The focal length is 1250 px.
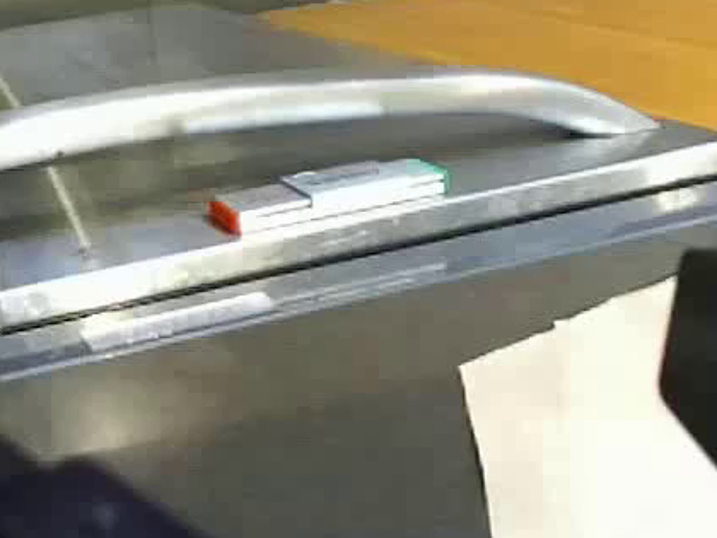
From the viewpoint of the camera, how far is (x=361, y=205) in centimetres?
55.2

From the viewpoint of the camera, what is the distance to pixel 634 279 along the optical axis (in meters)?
0.56

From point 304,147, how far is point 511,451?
17.0 centimetres

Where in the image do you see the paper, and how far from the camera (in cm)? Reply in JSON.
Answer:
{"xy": [593, 443], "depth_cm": 57.2}

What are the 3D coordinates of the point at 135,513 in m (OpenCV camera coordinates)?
(-0.017, 0.018, 0.093)

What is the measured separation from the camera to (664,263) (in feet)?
1.85

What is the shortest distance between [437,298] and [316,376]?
0.193ft

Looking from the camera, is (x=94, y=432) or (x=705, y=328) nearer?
(x=705, y=328)

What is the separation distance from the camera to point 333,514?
52.0cm

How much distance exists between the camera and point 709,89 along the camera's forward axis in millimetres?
938

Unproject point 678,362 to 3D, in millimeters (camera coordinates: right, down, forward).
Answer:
(39, 11, 173)

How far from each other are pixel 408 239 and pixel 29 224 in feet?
0.55

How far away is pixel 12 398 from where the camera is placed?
44.4 centimetres

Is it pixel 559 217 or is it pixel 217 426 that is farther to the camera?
pixel 559 217

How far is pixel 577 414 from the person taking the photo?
0.56 metres

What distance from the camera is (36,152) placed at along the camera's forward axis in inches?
20.01

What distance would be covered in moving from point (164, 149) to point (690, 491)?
0.939ft

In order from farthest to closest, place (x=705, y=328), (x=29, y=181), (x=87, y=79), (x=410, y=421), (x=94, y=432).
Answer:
1. (x=87, y=79)
2. (x=29, y=181)
3. (x=410, y=421)
4. (x=94, y=432)
5. (x=705, y=328)
